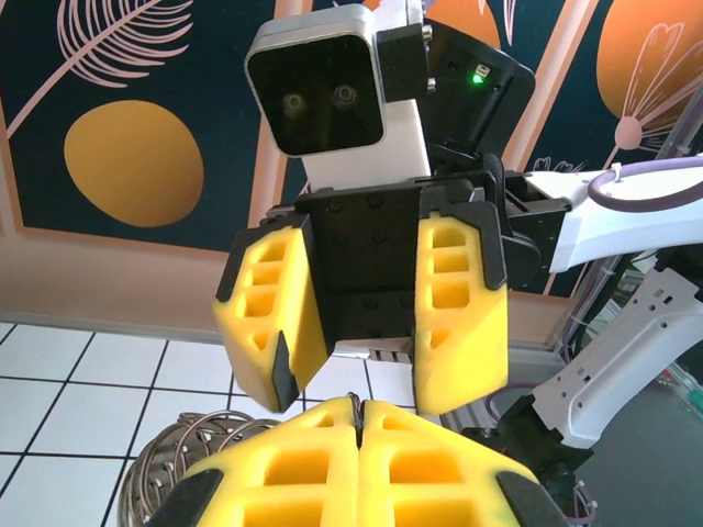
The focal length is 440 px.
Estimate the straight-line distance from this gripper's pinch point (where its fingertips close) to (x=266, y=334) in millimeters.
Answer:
44

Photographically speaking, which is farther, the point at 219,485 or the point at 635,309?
the point at 635,309

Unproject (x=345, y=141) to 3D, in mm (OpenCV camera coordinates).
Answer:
(-1, -47, 163)

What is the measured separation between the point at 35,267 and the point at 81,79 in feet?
0.973

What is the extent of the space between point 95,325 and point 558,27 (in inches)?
29.95

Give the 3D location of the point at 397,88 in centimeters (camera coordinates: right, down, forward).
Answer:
(1.6, -6.1, 14.9)

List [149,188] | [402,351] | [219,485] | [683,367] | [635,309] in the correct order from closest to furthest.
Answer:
[219,485] < [635,309] < [149,188] < [402,351] < [683,367]

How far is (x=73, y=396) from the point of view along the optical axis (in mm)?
523

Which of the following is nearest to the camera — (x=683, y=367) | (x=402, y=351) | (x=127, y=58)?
(x=127, y=58)

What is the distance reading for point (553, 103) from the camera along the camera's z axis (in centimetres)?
60.5

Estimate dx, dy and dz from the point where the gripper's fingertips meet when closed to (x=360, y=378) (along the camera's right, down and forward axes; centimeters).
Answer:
(1.6, 13.7, 56.9)

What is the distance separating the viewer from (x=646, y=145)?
0.656 m

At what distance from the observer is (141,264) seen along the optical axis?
661 millimetres

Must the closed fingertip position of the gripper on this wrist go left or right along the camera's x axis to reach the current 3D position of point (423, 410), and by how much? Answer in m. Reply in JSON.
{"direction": "right", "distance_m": 0.018}

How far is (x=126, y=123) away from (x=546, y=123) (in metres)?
0.574

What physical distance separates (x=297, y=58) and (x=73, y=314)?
713mm

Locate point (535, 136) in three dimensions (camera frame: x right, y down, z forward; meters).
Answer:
(0.270, -0.188, 0.628)

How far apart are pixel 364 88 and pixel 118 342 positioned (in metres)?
0.596

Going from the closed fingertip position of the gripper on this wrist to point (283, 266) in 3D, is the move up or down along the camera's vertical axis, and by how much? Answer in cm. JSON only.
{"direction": "up", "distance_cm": 3.4}

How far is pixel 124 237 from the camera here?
63.8 cm

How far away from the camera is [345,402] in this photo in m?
0.088

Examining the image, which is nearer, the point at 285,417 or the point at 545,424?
the point at 545,424

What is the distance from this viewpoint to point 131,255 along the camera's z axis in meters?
0.651

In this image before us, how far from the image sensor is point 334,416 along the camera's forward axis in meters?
0.082

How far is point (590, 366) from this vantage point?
0.435m

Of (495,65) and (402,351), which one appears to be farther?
(402,351)

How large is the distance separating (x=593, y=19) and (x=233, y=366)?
643 mm
